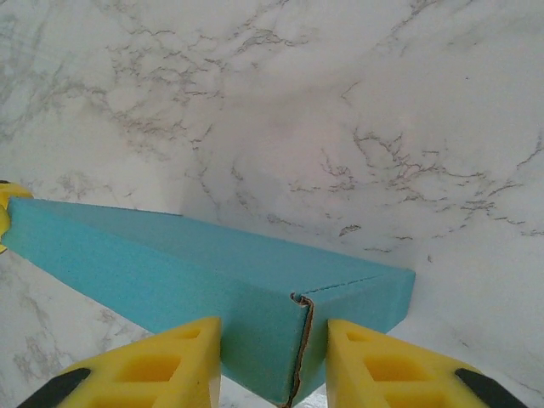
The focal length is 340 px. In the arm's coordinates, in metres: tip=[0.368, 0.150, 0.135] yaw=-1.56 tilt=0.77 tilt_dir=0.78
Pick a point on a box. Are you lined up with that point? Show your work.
Box: pixel (170, 263)
Going straight down, the gripper lands at: (273, 335)
Gap right in the picture ≈ -0.040 m
Gap up in the picture ≈ 0.017 m
Picture right, in the arm's axes = (cos(yaw), sin(yaw)) = (cos(-1.56), sin(-1.56)) = (0.011, -1.000)
Picture up, in the arm's axes = (-sin(yaw), cos(yaw)) = (1.000, 0.011)
Move = gap right · picture right + gap up · picture up = -0.040 · (0.011, -1.000) + 0.017 · (1.000, 0.011) = (0.017, 0.040) m
New position = tip + move = (0.368, 0.150) + (0.017, 0.040) = (0.385, 0.190) m
Length of the move = √(0.017² + 0.040²) = 0.043 m
Lined up (within 0.02 m)? 0.043 ≥ 0.02, so no
